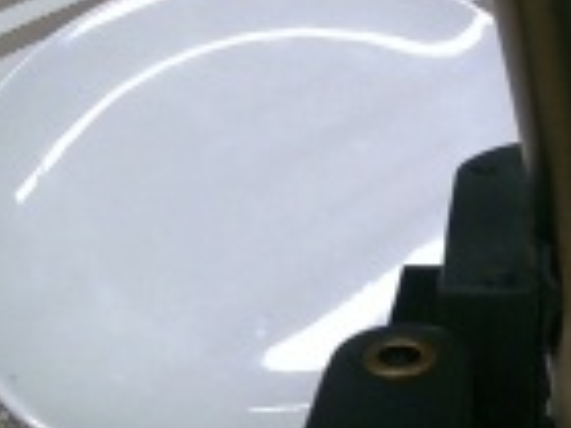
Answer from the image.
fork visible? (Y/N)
N
